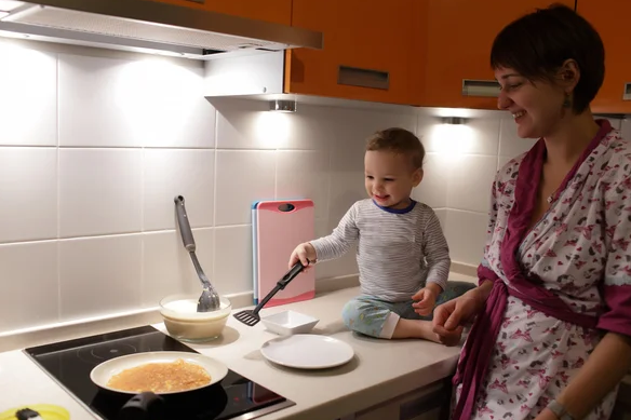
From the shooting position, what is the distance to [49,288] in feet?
4.21

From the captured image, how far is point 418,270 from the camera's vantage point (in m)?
1.52

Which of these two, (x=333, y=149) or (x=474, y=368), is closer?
(x=474, y=368)

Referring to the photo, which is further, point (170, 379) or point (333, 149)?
point (333, 149)

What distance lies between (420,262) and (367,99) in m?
0.42

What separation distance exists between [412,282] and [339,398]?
1.60 ft

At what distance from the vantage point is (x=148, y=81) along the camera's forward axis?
1.38 m

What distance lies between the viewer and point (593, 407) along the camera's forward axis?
3.47ft

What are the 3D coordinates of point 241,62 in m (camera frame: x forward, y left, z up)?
(1.35, 0.16, 0.32)

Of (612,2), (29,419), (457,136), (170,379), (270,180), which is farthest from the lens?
(457,136)

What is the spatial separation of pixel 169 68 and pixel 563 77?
0.84m

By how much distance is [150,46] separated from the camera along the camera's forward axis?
1.28 m

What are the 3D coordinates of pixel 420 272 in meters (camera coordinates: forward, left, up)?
(1.53, -0.26, -0.16)

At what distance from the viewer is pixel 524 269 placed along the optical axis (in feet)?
3.87

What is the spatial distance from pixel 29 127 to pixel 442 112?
1.12 meters

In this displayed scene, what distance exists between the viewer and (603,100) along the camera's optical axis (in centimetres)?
140

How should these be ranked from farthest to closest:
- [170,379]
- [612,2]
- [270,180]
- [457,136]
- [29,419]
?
1. [457,136]
2. [270,180]
3. [612,2]
4. [170,379]
5. [29,419]

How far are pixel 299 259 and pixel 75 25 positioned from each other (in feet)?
2.38

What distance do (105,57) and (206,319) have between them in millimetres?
591

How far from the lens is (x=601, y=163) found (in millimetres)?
1104

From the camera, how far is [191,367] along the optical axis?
115 centimetres

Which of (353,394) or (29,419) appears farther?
(353,394)

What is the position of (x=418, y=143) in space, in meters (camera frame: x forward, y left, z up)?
(1.52, -0.25, 0.16)
